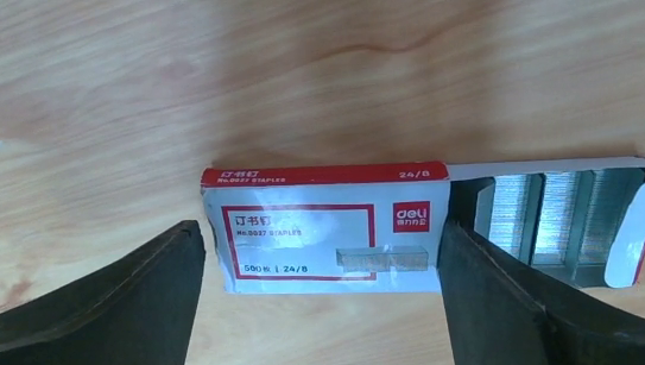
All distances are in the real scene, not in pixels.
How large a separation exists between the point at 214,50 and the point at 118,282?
0.210 ft

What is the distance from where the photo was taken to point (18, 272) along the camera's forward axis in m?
0.177

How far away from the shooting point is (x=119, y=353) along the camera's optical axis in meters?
0.092

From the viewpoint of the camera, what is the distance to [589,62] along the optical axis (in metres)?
0.126

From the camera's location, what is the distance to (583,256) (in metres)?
0.146

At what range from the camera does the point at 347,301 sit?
172 millimetres

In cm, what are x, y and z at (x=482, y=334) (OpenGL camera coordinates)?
(3.3, -3.2, -10.7)

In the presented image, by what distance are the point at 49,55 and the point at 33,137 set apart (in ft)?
0.090

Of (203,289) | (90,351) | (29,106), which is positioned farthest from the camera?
(203,289)

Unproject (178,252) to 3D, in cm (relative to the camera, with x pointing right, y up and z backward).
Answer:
(-3.6, -1.8, -12.9)

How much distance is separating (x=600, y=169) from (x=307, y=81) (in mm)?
81

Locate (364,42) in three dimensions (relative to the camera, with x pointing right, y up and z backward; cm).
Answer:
(1.0, 3.5, -12.8)

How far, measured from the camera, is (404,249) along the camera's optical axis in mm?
147

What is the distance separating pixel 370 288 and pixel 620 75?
88 mm

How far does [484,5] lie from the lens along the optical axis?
0.122 meters

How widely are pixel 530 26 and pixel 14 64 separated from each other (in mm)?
136

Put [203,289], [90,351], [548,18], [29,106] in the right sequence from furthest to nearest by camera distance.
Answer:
[203,289]
[29,106]
[548,18]
[90,351]

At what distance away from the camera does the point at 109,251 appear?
169mm

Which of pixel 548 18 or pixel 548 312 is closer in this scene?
pixel 548 312

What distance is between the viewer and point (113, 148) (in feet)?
0.487

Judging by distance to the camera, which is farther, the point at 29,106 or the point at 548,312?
the point at 29,106

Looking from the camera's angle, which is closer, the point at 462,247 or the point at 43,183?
the point at 462,247

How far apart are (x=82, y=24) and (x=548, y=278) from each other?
12.6cm
